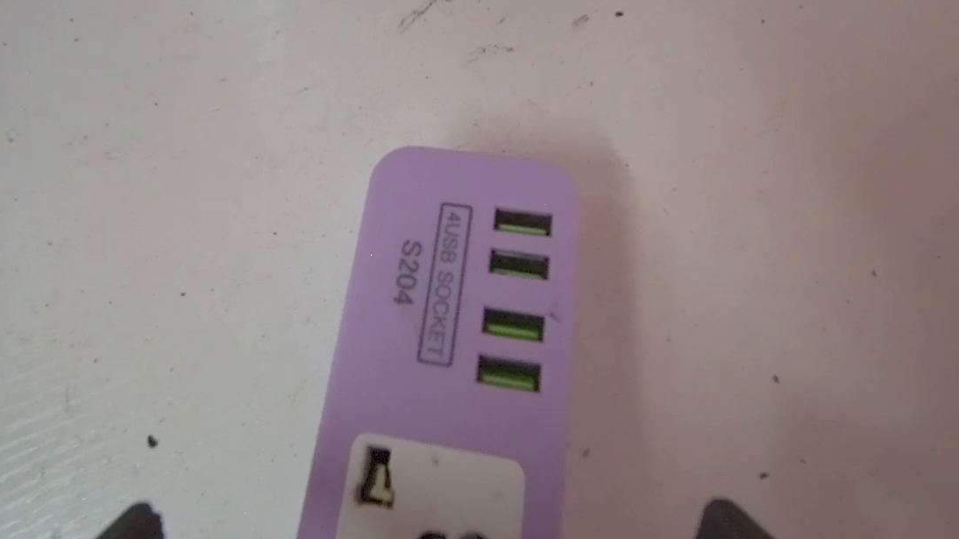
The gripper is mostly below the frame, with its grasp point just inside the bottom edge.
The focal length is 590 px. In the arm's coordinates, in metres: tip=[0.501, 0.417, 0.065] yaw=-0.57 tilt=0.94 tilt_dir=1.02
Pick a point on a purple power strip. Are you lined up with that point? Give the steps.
Purple power strip: at (450, 405)
Spot straight below the gripper: (430, 536)
Offset right in the image: about 0.003 m
Offset up in the image: about 0.022 m
Image right, in the arm's axes = (cos(yaw), sin(yaw)) = (cos(-0.57), sin(-0.57)) = (0.842, -0.540)
Image up, in the arm's axes = (-sin(yaw), cos(yaw)) = (0.540, 0.842)
Move = offset right * image right + offset up * image up = 0.003 * (0.842, -0.540) + 0.022 * (0.540, 0.842) = (0.014, 0.017) m
New position = tip + move = (0.501, 0.417) + (0.014, 0.017) = (0.515, 0.434) m
Distance to move = sqrt(0.014^2 + 0.017^2) = 0.022 m
Lined up (within 0.02 m)? 0.022 >= 0.02, so no
